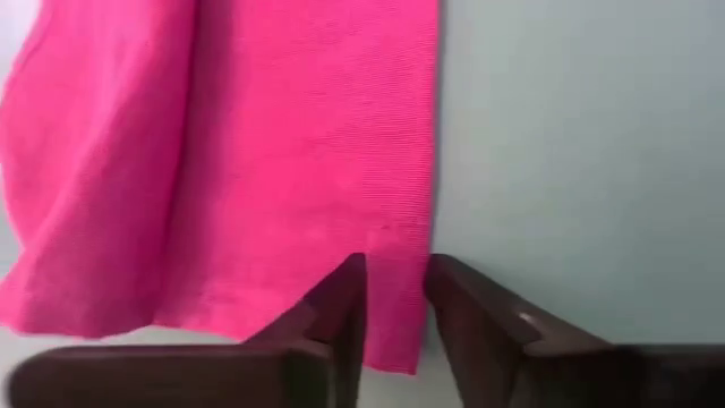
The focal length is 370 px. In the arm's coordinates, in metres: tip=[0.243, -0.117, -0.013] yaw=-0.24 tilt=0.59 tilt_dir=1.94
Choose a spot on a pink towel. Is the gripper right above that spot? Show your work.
Pink towel: pixel (218, 122)
Going straight down, the gripper lands at: (399, 271)
Offset right in the picture: about -0.065 m
Offset up in the picture: about 0.052 m
Picture right, in the arm's axes = (cos(yaw), sin(yaw)) = (cos(-0.24), sin(-0.24)) = (0.971, -0.238)
Picture up, in the arm's axes = (-sin(yaw), cos(yaw)) = (0.238, 0.971)
Move = offset right * picture right + offset up * picture up = -0.065 * (0.971, -0.238) + 0.052 * (0.238, 0.971) = (-0.051, 0.066) m
Target = tip + move = (0.243, -0.117) + (-0.051, 0.066) = (0.192, -0.051) m
Length of the move = sqrt((-0.051)^2 + 0.066^2) = 0.083 m
Lined up (within 0.02 m)? 0.083 >= 0.02, so no
